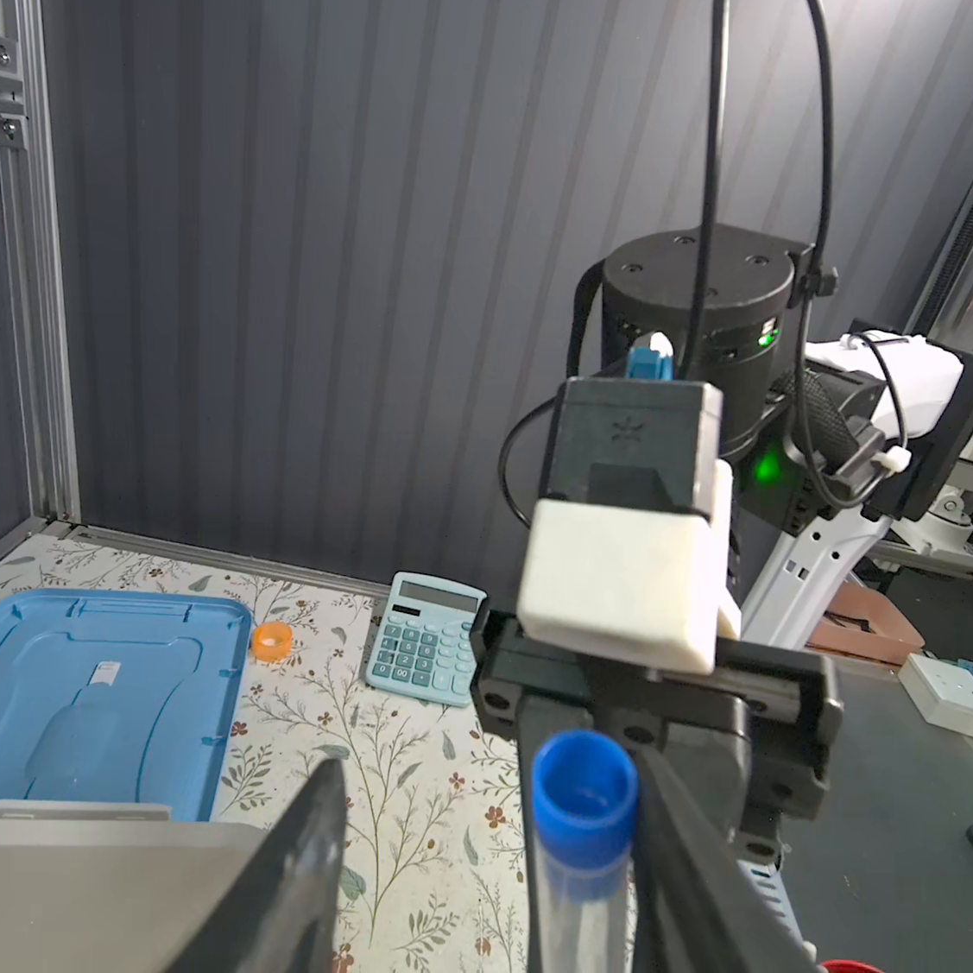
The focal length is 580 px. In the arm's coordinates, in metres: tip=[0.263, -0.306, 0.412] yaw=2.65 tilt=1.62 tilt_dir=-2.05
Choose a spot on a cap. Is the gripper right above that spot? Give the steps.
Cap: pixel (584, 799)
Spot straight below the gripper: below the picture
Gap right in the picture ≈ 0.016 m
Gap up in the picture ≈ -0.002 m
Picture right, in the arm's axes = (cos(yaw), sin(yaw)) = (cos(2.65), sin(2.65)) = (-0.882, 0.472)
Picture up, in the arm's axes = (-sin(yaw), cos(yaw)) = (-0.472, -0.882)
Move = gap right × picture right + gap up × picture up = 0.016 × (-0.882, 0.472) + (-0.002) × (-0.472, -0.882) = (-0.013, 0.009) m
New position = tip + move = (0.263, -0.306) + (-0.013, 0.009) = (0.250, -0.297) m
Distance to move = √((-0.013)² + 0.009²) = 0.016 m
Lined up (within 0.02 m)? 0.016 < 0.02, so yes
